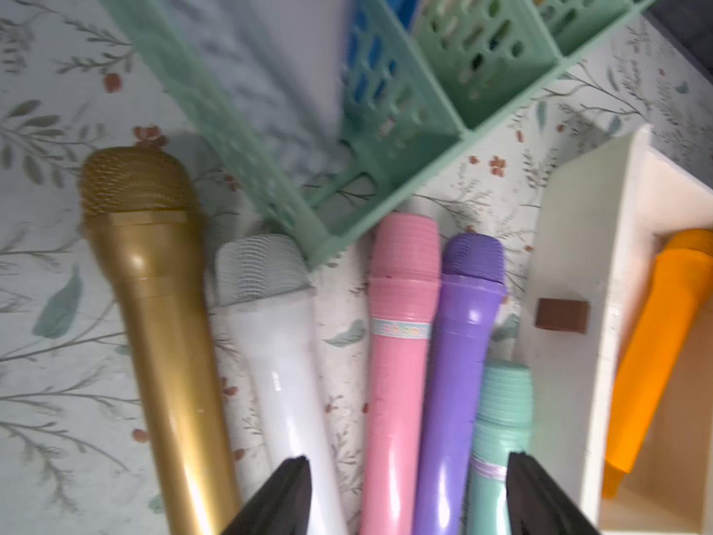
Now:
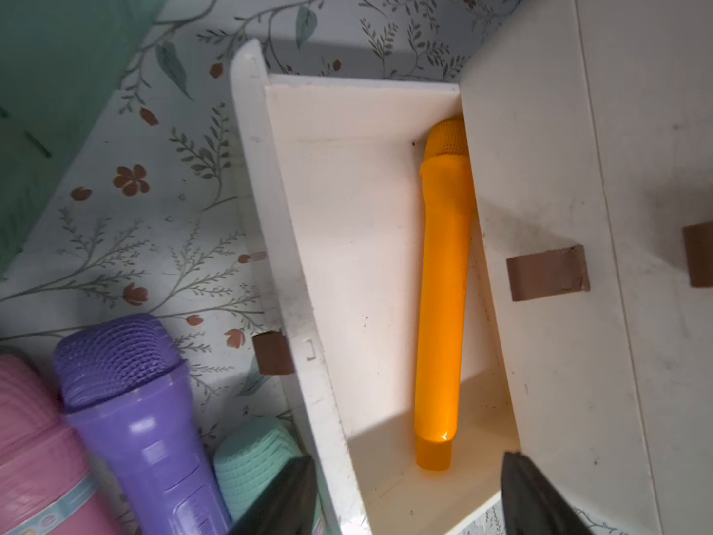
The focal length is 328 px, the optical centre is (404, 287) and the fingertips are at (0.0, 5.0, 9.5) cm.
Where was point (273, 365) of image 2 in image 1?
[567, 321]
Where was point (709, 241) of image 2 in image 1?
out of view
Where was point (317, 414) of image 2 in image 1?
[602, 368]
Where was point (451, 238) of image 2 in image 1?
[680, 313]
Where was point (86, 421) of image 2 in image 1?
[453, 283]
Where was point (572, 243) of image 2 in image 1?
out of view
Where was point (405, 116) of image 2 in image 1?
[679, 212]
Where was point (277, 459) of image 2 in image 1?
[526, 390]
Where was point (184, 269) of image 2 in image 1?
[498, 234]
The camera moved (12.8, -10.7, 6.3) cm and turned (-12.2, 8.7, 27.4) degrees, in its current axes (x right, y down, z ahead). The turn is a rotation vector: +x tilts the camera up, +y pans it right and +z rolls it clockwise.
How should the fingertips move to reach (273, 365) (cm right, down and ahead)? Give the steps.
Same point in image 1: (567, 321)
Lens distortion: small
Without the rotation = (567, 321) rotated by (12.2, -8.7, -27.4) degrees = (495, 189)
Shift in x = 495 − 273 = 222 px
Pixels from centre = 495 − 404 = 91 px
Depth = (focal length × move right − pixels from centre × move ahead) / shift = (328 × 12.8 − 91 × 6.3) / 222 = (4198.4 − 573.3) / 222 = 3625.1 / 222 = 16.3 cm
Right of the camera ≈ -6.6 cm
Down from the camera ≈ 3.7 cm
From the fingertips = (right, down, depth) − fingertips = (-6.6, 3.7, 16.3) − (0.0, 5.0, 9.5) = (-6.6, -1.3, 6.8) cm
Between the fingers? no
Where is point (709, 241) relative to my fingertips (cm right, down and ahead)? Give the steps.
Same point in image 1: out of view, so can't triangulate
Estimated depth ≈ 10.9 cm
Right of the camera = (x − centre x) × depth / focal length = (709 − 404) × 10.9 / 328 = 10.1 cm
Down from the camera = (y − centre y) × depth / focal length = (241 − 287) × 10.9 / 328 = -1.5 cm
From the fingertips = (right, down, depth) − fingertips = (10.1, -1.5, 10.9) − (0.0, 5.0, 9.5) = (10.1, -6.5, 1.4) cm
Between the fingers? no
